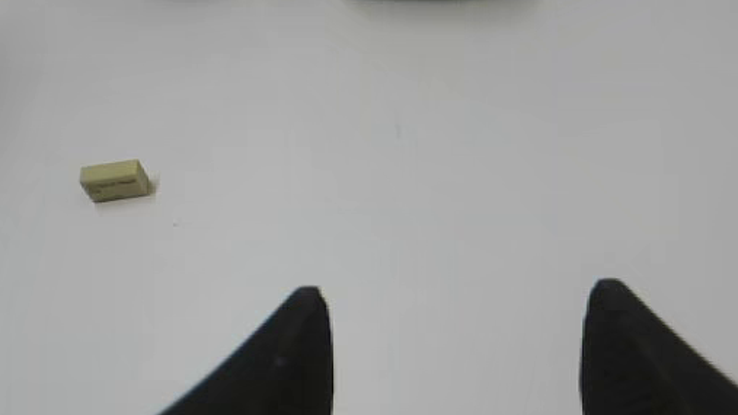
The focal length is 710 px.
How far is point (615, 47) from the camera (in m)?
0.488
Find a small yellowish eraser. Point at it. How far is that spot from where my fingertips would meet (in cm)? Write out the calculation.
Where the fingertips would meet: pixel (460, 340), depth ≈ 12.1 cm
Small yellowish eraser: pixel (123, 179), depth ≈ 40.5 cm
Forward = object depth - fingertip depth = 40.5 - 12.1 = 28.4 cm
Right of the fingertips ≈ -19.3 cm
Down from the fingertips ≈ -3.1 cm
Total distance = √(forward² + right² + down²) = √(28.4² + (-19.3)² + (-3.1)²) = 34.5 cm
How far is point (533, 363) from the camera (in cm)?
35.0
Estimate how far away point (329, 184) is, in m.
0.421
